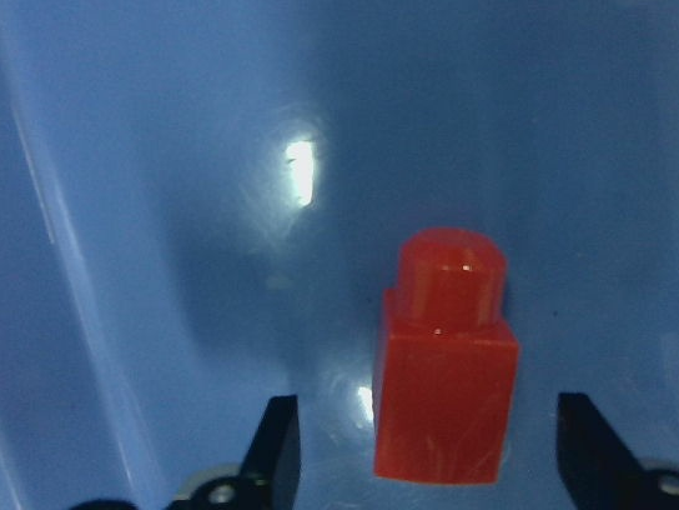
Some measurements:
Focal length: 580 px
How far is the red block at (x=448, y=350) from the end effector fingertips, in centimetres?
3.4 centimetres
